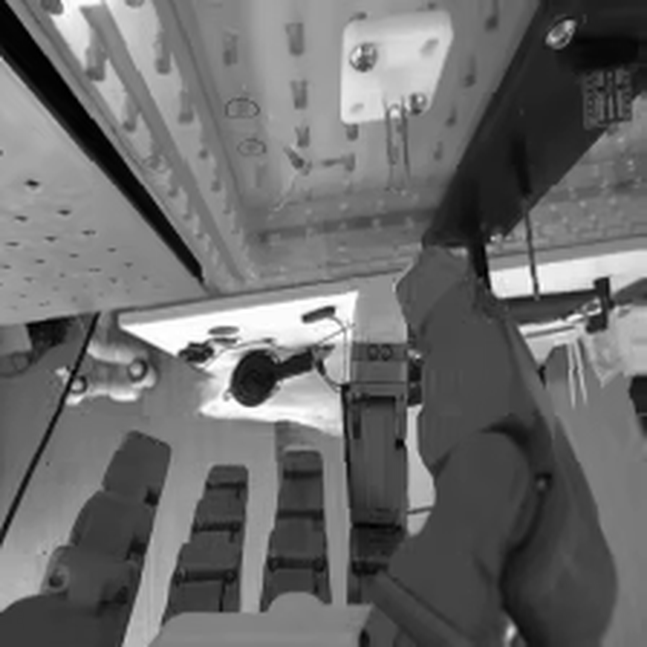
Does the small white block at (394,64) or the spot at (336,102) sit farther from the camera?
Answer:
The spot at (336,102)
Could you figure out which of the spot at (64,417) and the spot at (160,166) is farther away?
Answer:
The spot at (64,417)
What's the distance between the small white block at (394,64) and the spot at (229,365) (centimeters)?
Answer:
95.1cm
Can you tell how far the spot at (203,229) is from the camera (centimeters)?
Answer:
26.3cm
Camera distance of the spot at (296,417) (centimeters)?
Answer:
105.7cm
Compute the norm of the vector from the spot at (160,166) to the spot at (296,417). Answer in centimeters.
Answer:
89.1cm
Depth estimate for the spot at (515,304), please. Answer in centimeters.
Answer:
83.7cm
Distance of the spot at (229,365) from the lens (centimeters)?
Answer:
105.3cm
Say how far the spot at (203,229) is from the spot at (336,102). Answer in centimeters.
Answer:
12.4cm
